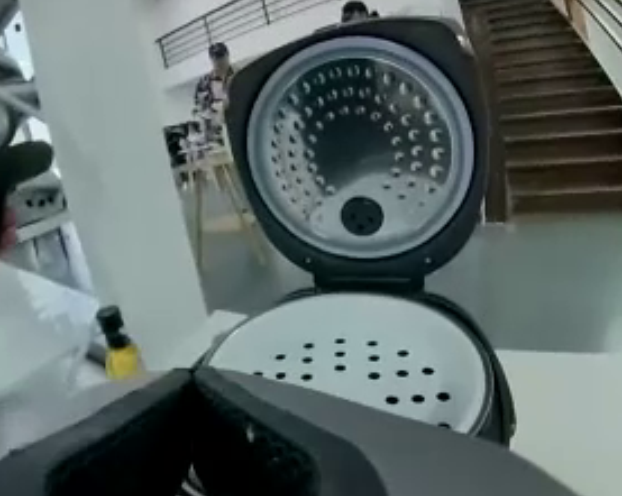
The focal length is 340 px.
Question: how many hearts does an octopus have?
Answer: Three hearts

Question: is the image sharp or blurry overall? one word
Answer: Blurry

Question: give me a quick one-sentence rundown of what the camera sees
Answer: An open rice cooker with a perforated white tray sits in front of the gripper, with a small yellow bottle to the left and a person and stairs in the background.

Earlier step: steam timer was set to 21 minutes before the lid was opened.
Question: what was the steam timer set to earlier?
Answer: The steam timer was set to 21 minutes.

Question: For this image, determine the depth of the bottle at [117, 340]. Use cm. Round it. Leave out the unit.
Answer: 39

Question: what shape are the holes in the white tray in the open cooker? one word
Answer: Round

